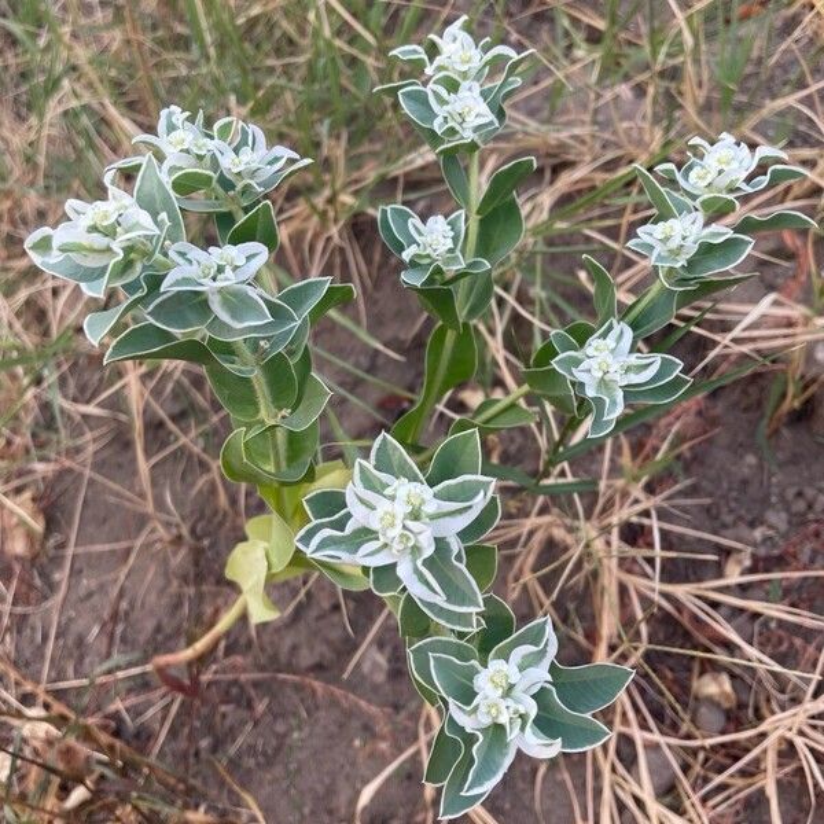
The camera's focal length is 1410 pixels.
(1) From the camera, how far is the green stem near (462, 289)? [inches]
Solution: 24
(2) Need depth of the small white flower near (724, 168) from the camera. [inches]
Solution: 21
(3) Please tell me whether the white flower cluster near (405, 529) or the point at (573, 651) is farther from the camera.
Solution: point at (573, 651)
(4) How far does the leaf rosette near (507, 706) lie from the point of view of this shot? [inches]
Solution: 20
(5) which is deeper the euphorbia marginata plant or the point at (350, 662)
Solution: point at (350, 662)
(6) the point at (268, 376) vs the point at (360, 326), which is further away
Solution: point at (360, 326)
